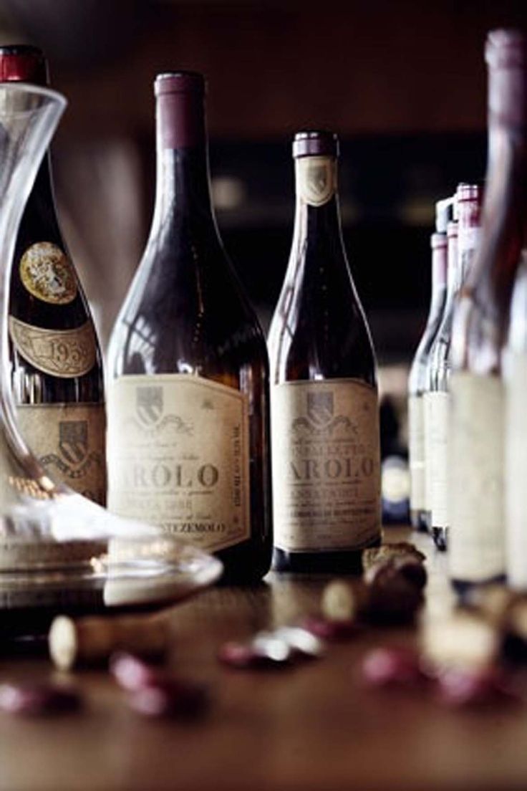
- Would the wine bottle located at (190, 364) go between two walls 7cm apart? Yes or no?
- No
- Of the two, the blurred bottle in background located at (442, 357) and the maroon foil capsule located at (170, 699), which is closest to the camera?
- For the blurred bottle in background located at (442, 357) versus the maroon foil capsule located at (170, 699), closer to the camera is the maroon foil capsule.
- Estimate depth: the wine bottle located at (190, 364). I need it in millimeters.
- The distance between the lens and the wine bottle located at (190, 364) is 1497mm.
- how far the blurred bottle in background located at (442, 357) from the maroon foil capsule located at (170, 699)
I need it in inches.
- distance from the blurred bottle in background located at (442, 357) to the maroon foil capsule located at (170, 699) is roughly 30.2in
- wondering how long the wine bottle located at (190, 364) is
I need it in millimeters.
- At full length, the wine bottle located at (190, 364) measures close to 320mm.
